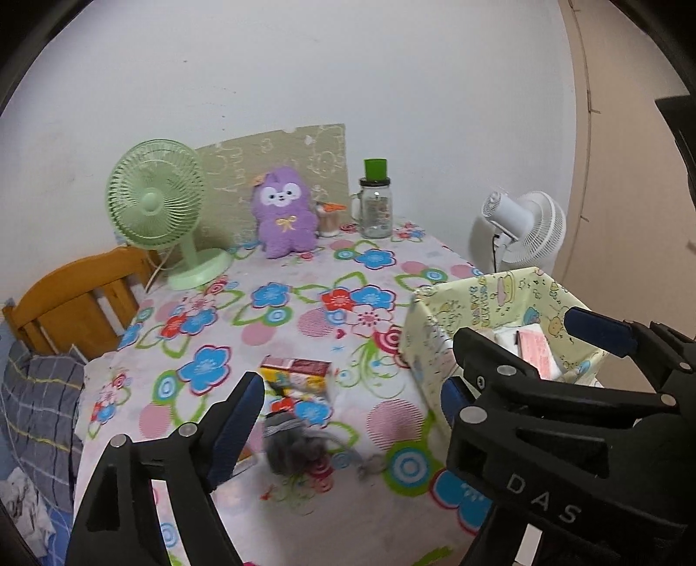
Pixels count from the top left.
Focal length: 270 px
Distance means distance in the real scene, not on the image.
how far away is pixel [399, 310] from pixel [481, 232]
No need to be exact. 27 inches.
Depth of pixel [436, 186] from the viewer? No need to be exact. 29 inches.
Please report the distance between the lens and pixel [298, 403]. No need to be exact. 11 inches.
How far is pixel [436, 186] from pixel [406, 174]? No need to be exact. 5 inches.
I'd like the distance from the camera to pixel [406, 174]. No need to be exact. 27 inches.
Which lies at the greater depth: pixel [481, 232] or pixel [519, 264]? Pixel [481, 232].
